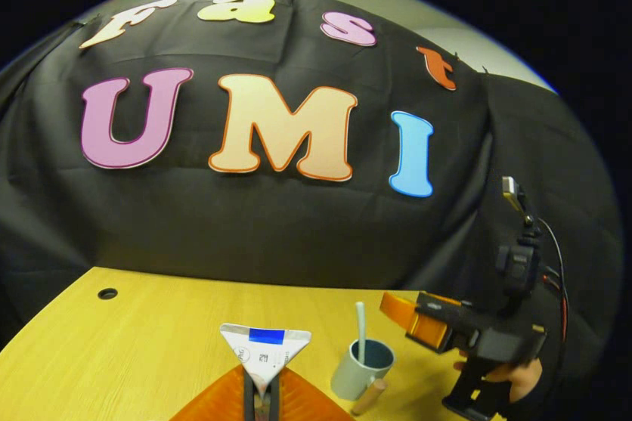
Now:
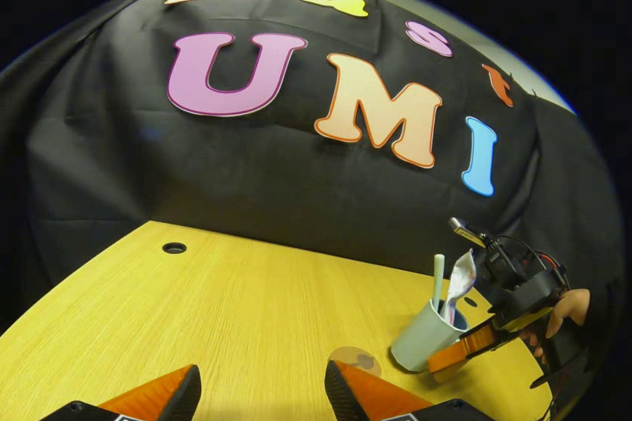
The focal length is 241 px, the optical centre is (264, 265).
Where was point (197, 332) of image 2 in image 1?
[111, 369]
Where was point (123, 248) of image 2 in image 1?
[68, 296]
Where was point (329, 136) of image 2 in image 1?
[225, 170]
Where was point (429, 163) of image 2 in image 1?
[345, 175]
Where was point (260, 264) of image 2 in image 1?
[178, 303]
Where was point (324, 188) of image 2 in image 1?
[232, 222]
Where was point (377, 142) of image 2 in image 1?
[279, 165]
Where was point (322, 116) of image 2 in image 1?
[216, 150]
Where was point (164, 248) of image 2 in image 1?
[99, 294]
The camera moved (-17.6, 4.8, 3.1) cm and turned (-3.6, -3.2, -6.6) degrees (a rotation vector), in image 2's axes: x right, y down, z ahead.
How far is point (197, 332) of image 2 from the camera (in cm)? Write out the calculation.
In image 1: (111, 369)
Lens distortion: too large to triangulate
Depth by eye ~ 32.1 cm
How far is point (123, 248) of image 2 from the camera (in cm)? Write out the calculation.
In image 1: (68, 296)
Lens distortion: too large to triangulate
Depth by eye ~ 47.7 cm
